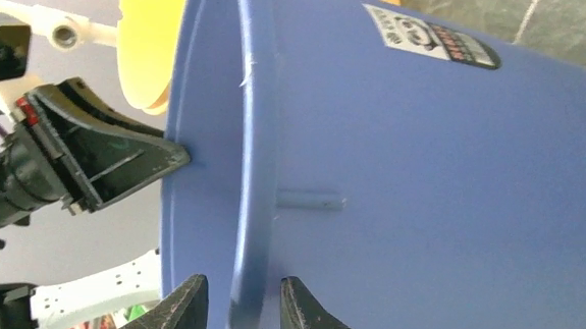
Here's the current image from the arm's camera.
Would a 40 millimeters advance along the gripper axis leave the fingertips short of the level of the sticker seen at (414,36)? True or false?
true
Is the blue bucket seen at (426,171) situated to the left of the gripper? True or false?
false
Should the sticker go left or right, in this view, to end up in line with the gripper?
left
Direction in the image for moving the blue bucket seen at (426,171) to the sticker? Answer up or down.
up
